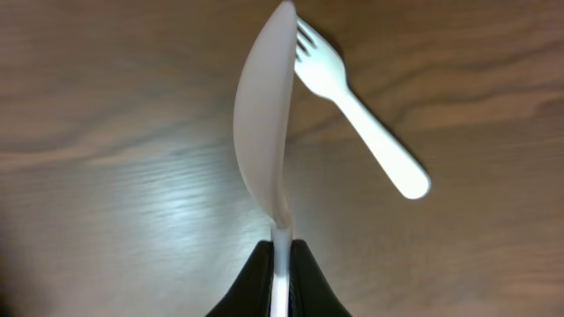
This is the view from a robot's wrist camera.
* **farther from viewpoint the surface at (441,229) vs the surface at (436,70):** the surface at (441,229)
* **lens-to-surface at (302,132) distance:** 0.209 metres
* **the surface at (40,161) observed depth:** 0.209 metres
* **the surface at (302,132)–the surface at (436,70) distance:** 0.102 metres
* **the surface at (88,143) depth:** 0.205 metres
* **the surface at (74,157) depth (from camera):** 0.208 metres
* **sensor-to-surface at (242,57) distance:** 0.189 metres
